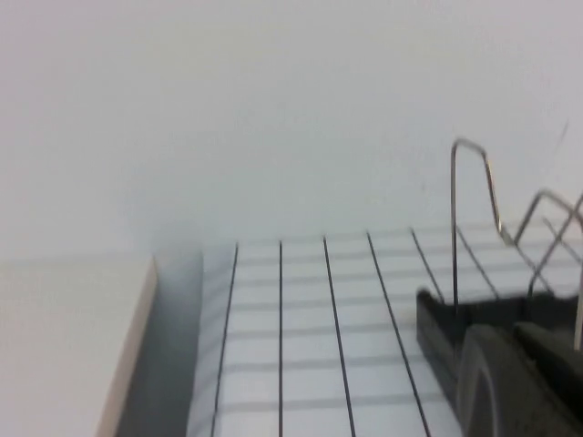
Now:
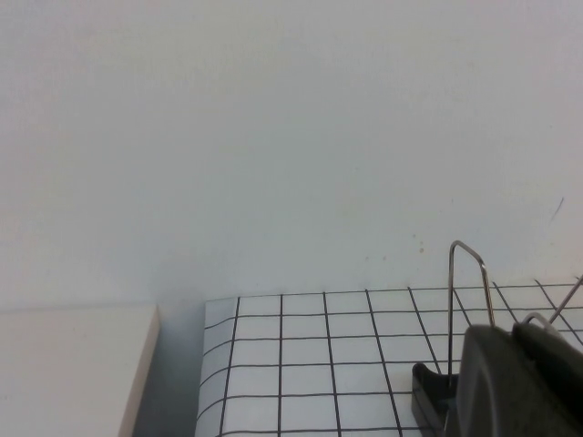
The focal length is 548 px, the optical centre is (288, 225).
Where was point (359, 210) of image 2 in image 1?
[356, 148]
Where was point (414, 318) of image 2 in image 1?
[418, 256]
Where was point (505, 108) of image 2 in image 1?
[504, 29]
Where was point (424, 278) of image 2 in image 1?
[427, 218]
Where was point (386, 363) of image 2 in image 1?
[390, 300]
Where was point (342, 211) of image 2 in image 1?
[339, 150]
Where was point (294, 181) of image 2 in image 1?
[287, 119]
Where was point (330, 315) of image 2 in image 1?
[330, 258]
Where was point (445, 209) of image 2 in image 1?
[446, 143]
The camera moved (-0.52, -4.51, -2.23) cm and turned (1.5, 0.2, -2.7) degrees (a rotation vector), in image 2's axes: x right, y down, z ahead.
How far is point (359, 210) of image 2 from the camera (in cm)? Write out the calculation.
Match in image 1: (356, 148)
Lens distortion: small
Without the rotation = (356, 148) rotated by (-1.5, -0.2, 2.7) degrees = (357, 166)
Parallax in y = 166 - 210 = -44 px
Pixels from centre = 166 - 225 = -59 px
Depth = (focal length * move down - pixels from centre * move ahead) / parallax = (548 * (-4.51) - (-59) * (-2.23)) / (-44) = (-2471.48 - 131.57) / (-44) = -2603.05 / (-44) = 59.2 cm
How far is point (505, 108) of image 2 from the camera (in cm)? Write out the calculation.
Match in image 1: (504, 29)
Lens distortion: small
Without the rotation = (504, 29) rotated by (-1.5, -0.2, 2.7) degrees = (508, 55)
Parallax in y = 55 - 108 = -53 px
Pixels from centre = 55 - 225 = -170 px
Depth = (focal length * move down - pixels from centre * move ahead) / parallax = (548 * (-4.51) - (-170) * (-2.23)) / (-53) = (-2471.48 - 379.1) / (-53) = -2850.58 / (-53) = 53.8 cm
